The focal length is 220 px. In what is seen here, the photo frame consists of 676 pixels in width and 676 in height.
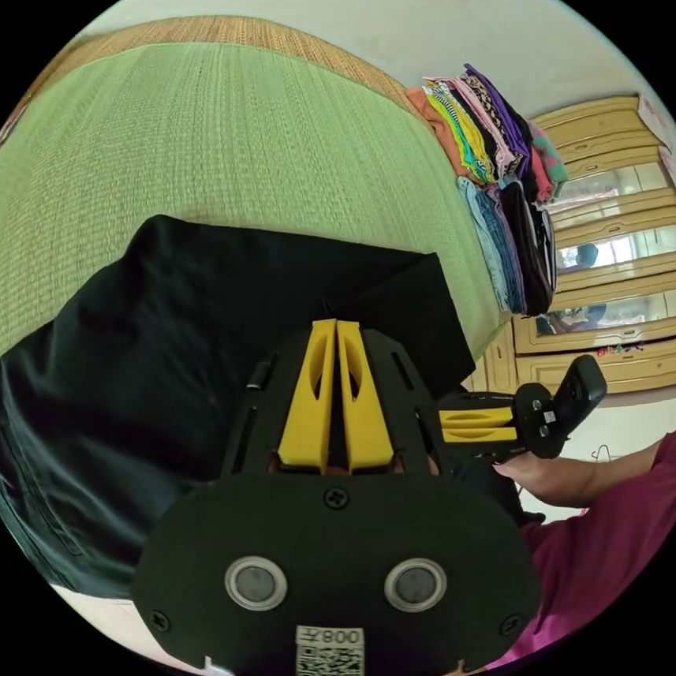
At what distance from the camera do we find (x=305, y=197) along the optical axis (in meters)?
0.33

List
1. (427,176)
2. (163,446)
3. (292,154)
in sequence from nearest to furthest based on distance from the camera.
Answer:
(163,446), (292,154), (427,176)

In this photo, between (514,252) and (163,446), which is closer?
(163,446)

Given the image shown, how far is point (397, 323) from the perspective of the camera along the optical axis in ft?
1.33

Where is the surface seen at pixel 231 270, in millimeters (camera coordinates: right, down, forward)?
(-132, -84, 249)

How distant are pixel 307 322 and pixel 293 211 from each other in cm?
18.5

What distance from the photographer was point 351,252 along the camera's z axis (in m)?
0.37

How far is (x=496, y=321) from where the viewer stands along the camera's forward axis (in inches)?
32.90

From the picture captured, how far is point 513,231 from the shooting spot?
28.07 inches

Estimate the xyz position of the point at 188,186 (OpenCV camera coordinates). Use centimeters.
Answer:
(-21.5, -21.5, 22.8)

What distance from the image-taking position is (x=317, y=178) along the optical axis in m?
0.35

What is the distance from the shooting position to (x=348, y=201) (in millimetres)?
386

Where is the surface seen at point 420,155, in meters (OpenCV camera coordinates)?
(0.299, -0.655, 0.606)

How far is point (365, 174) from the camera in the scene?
42.5 cm

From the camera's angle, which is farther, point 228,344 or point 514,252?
point 514,252

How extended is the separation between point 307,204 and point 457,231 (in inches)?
23.73

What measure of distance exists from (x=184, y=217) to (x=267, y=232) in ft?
0.40

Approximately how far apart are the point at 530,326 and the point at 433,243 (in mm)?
2034

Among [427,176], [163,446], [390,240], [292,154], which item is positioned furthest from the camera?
[427,176]

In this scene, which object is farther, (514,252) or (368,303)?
(514,252)

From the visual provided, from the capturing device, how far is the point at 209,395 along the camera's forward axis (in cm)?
22.5

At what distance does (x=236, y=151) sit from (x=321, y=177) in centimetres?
16.5

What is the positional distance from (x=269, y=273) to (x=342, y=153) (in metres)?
0.36
